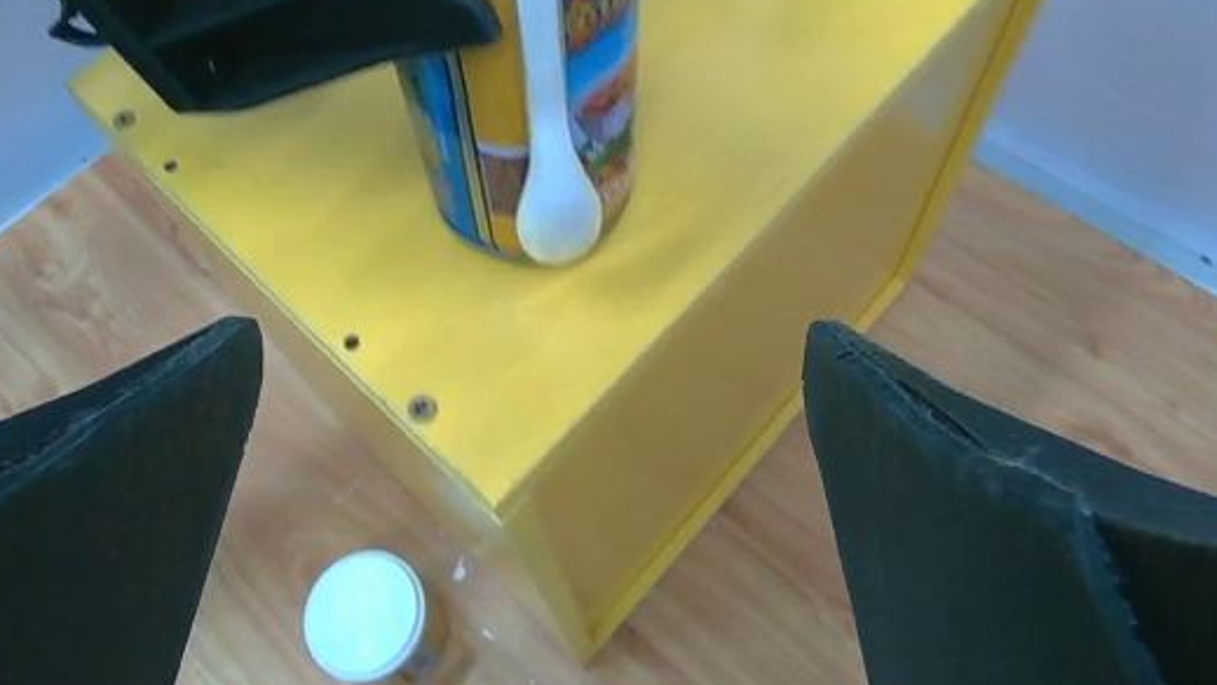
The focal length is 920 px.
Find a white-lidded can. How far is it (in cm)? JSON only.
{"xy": [374, 627], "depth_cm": 48.8}
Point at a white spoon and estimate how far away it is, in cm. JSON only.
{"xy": [561, 200], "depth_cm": 24.1}
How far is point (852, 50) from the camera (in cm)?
32.1
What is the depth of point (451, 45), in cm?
20.2
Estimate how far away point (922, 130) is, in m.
0.406
